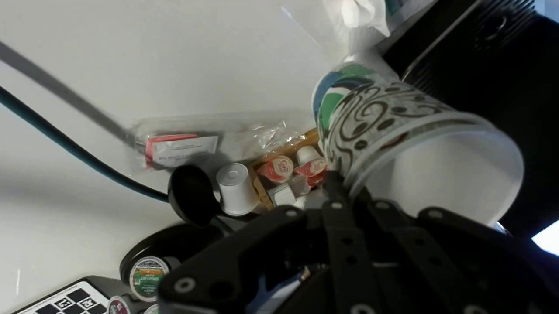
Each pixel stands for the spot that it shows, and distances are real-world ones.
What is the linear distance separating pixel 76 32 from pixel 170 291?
0.679ft

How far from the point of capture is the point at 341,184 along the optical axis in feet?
0.49

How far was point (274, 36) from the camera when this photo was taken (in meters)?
0.28

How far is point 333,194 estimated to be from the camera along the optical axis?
140mm

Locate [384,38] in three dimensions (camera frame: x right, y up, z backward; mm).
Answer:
(105, 124, -330)

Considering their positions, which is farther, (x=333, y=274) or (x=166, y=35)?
(x=166, y=35)

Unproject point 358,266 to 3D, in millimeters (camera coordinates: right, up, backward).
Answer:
(21, -29, -86)

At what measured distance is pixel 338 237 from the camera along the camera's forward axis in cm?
9.9

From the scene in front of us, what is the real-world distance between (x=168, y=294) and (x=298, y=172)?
12.41 inches

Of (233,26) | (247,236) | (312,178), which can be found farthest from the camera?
(312,178)

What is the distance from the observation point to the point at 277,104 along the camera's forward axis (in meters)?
0.34

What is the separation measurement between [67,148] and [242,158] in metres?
0.18

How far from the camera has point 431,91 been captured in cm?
37.9

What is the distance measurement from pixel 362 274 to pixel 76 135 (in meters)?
0.27

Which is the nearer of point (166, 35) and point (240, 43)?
point (166, 35)

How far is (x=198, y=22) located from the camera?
9.55 inches

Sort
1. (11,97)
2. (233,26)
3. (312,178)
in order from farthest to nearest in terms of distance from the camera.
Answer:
(312,178) → (233,26) → (11,97)

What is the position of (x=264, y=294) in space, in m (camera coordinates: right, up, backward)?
(-0.006, -0.047, -0.109)

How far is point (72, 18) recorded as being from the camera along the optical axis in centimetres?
20.6

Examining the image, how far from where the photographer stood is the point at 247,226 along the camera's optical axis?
0.11m

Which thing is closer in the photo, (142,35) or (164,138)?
(142,35)

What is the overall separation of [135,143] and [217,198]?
13.0 centimetres

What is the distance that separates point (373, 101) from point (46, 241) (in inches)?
14.36
